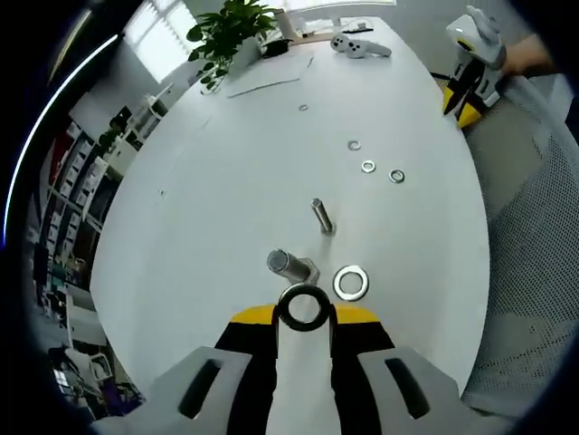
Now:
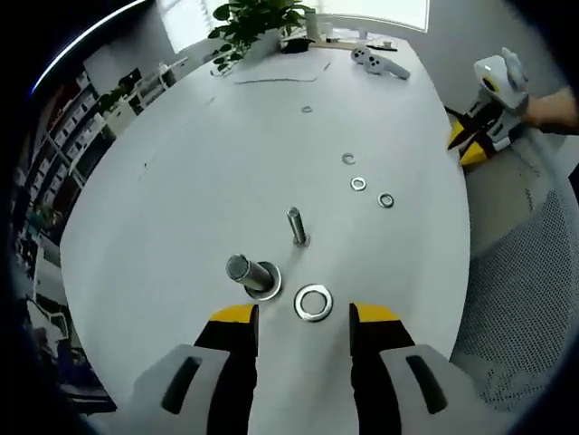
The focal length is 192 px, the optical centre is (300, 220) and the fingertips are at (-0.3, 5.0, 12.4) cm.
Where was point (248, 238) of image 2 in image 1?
[277, 235]
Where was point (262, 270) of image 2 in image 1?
[300, 260]
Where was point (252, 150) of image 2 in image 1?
[262, 156]
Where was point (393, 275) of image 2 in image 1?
[419, 245]
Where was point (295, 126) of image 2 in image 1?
[295, 125]
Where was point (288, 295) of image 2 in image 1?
[326, 280]
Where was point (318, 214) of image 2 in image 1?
[339, 201]
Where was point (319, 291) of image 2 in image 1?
[354, 271]
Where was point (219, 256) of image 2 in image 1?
[253, 259]
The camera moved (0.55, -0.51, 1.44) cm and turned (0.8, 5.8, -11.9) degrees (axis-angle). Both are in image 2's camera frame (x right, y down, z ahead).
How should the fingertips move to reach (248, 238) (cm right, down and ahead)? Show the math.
In image 1: (277, 235)
Lens distortion: small
Corrected for the turn = (277, 235) rotated by (-0.8, -5.8, 11.9) degrees = (254, 231)
Shift in y = 231 - 238 = -7 px, too small to triangulate
Depth: about 20.5 cm
Right of the camera: about -5.7 cm
Down from the camera: about 2.0 cm
Offset = (right, down, depth) - fingertips = (-5.7, 2.0, 20.5) - (-0.3, 5.0, 12.4) = (-5.4, -3.0, 8.1) cm
Between the fingers? no
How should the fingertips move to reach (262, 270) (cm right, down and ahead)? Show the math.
In image 1: (300, 260)
Lens distortion: small
Corrected for the turn = (300, 260) rotated by (-0.8, -5.8, 11.9) degrees = (272, 260)
Shift in x = 272 - 262 = 10 px
Pixels from centre = 272 - 300 = -28 px
Depth = (focal length * move right - pixels from centre * move ahead) / shift = (192 * 0.55 - (-28) * 1.44) / 10 = (105.6 - (-40.32)) / 10 = 145.92 / 10 = 14.6 cm
Right of the camera: about -3.0 cm
Down from the camera: about 4.0 cm
Offset = (right, down, depth) - fingertips = (-3.0, 4.0, 14.6) - (-0.3, 5.0, 12.4) = (-2.7, -1.0, 2.2) cm
Between the fingers? no
